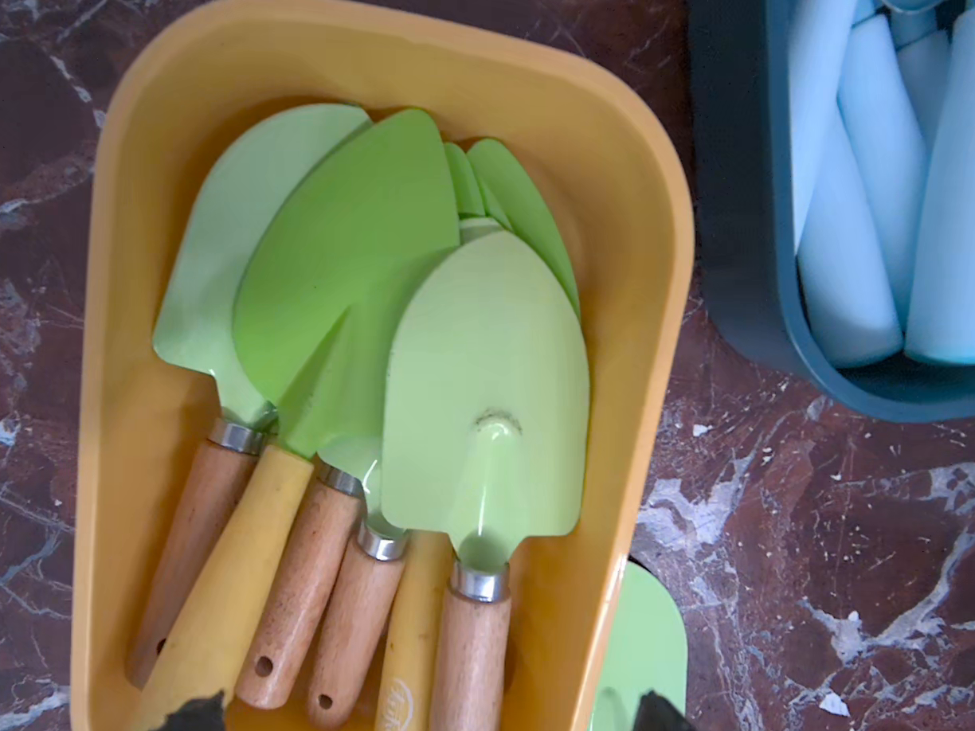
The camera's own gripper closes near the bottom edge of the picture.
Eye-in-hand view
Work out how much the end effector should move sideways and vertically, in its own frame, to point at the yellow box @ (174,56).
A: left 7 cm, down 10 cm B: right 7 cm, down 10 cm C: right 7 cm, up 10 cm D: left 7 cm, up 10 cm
D: left 7 cm, up 10 cm
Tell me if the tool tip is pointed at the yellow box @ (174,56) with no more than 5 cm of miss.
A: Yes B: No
B: No
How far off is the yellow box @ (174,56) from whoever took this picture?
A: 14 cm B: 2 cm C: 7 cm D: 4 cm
A: 14 cm
